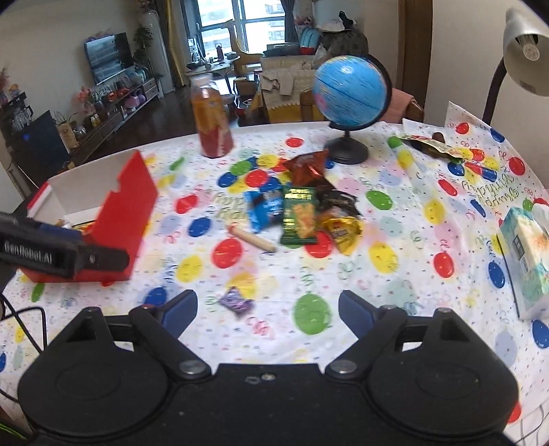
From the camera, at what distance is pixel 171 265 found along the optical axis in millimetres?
348

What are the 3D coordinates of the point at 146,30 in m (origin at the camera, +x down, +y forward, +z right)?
(-3.418, 2.883, -2.057)

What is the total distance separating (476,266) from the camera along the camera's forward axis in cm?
27.7

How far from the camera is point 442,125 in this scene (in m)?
0.836

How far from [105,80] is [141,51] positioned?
1.027 m

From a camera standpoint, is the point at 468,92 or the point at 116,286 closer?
the point at 116,286

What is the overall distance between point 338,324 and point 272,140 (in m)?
0.439

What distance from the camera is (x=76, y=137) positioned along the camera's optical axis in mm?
2067

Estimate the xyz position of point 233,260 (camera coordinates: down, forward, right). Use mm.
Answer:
(36, 343, -49)

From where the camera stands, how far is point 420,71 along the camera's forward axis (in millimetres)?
1575

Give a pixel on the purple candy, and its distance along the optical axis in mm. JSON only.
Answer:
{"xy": [235, 301], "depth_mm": 295}

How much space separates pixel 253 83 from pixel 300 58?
816mm

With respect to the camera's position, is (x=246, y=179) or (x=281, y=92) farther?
(x=281, y=92)

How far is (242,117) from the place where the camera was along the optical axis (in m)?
2.489

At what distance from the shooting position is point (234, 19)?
3.418m

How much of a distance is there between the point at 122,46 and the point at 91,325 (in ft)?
15.096

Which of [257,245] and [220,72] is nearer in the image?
[257,245]

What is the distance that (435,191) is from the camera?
36.5 centimetres
